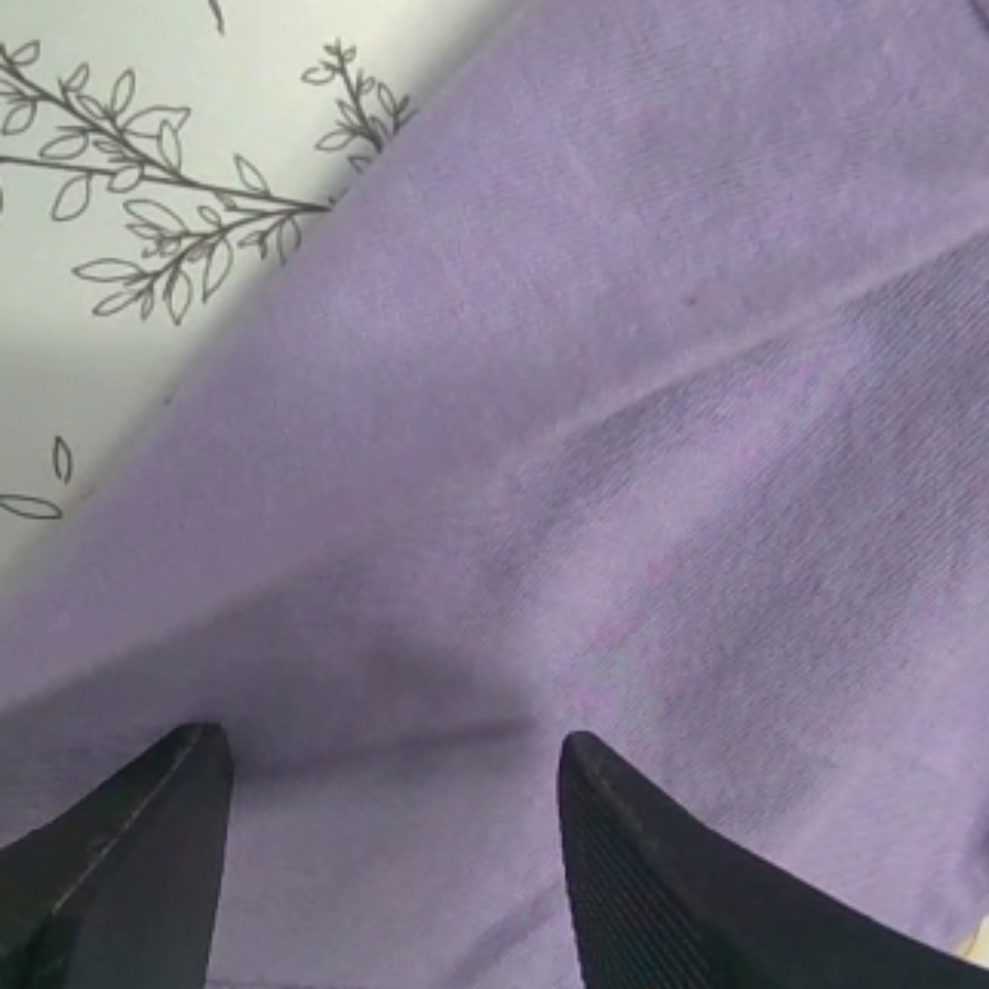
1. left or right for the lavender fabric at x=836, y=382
right
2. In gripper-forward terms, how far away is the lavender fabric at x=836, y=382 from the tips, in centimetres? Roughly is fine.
3
